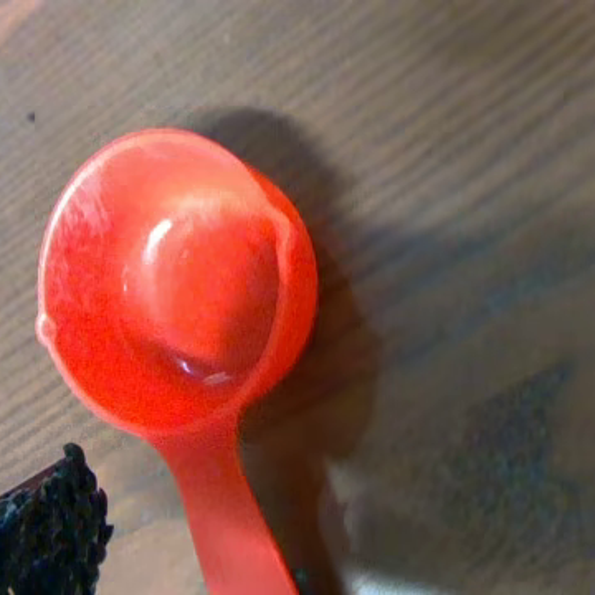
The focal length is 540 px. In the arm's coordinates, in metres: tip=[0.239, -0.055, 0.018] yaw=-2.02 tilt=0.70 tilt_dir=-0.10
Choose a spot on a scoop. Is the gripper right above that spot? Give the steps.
Scoop: at (180, 278)
Where the gripper would land: (385, 473)
Gap right in the image ~ -0.053 m
Gap up in the image ~ 0.049 m
Image right, in the arm's axes = (cos(yaw), sin(yaw)) = (cos(-2.02), sin(-2.02)) = (-0.434, -0.901)
Image up, in the arm's axes = (-sin(yaw), cos(yaw)) = (0.901, -0.434)
Move = gap right * image right + gap up * image up = -0.053 * (-0.434, -0.901) + 0.049 * (0.901, -0.434) = (0.067, 0.026) m
New position = tip + move = (0.239, -0.055) + (0.067, 0.026) = (0.306, -0.029) m
Distance to move = sqrt(0.067**2 + 0.026**2) = 0.072 m
Lined up (within 0.02 m)? 0.072 >= 0.02, so no
